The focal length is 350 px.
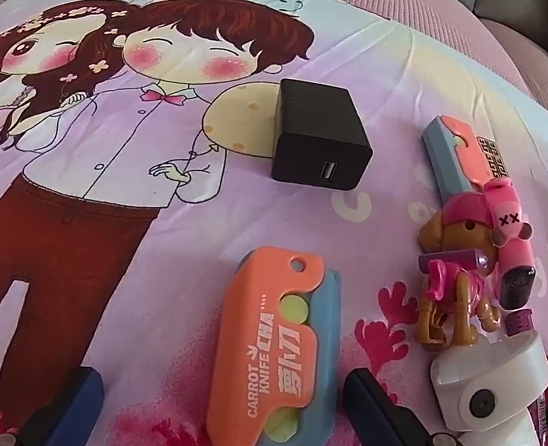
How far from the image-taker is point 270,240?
14.2 centimetres

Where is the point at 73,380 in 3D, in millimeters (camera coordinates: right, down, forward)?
(-60, 47, 84)

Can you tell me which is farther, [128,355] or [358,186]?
[358,186]

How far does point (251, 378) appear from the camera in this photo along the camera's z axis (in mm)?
93

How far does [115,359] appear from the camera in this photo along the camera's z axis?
10.3 centimetres

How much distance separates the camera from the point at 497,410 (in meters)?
0.083

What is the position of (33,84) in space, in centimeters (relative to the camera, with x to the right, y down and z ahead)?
(-15.1, -10.0, 17.5)

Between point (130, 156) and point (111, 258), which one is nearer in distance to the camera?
point (111, 258)

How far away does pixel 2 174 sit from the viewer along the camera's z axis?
0.441ft

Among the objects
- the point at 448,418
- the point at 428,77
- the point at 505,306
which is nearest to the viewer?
the point at 448,418

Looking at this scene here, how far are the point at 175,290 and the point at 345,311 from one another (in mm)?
66

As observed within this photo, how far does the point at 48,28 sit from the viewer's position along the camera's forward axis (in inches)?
8.19

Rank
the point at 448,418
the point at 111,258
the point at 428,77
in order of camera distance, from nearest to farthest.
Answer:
the point at 448,418 < the point at 111,258 < the point at 428,77

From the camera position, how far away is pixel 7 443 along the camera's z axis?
0.051 m

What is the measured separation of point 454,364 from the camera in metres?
0.108

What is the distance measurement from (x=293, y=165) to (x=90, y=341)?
11.1cm

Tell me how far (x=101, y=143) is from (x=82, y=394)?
4.84 inches

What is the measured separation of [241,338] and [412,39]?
0.335 metres

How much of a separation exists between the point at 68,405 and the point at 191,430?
1.67 inches

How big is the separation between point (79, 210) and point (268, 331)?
0.315 feet

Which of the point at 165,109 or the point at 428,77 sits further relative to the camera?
the point at 428,77

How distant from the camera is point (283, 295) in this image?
11.1cm

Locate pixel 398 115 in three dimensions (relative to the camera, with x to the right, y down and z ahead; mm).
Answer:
(82, -72, 208)
